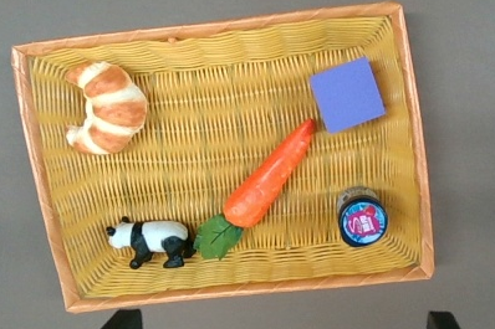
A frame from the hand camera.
true width of the yellow tray ... 10.9 inches
the yellow tray measured length ... 15.6 inches
